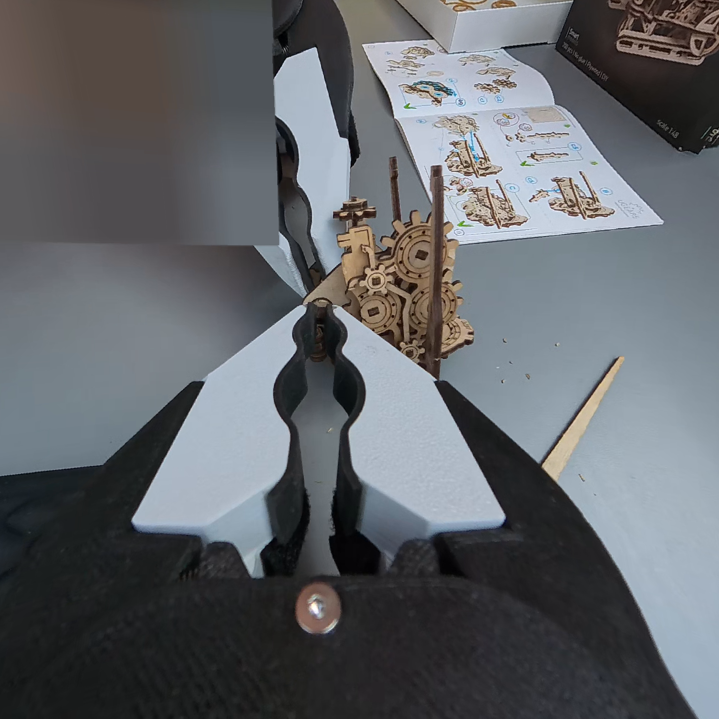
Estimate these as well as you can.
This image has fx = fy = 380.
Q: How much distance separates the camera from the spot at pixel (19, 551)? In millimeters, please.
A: The camera is 126 mm from the spot at pixel (19, 551).
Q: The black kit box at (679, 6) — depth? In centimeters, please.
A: I'd say 28.4 cm.
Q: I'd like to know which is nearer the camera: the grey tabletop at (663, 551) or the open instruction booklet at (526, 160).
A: The grey tabletop is closest.
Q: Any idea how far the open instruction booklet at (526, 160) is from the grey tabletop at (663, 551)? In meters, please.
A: That's roughly 0.257 m.
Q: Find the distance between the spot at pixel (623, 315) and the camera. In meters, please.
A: 0.224 m.
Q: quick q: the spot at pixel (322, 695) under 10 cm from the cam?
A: Yes
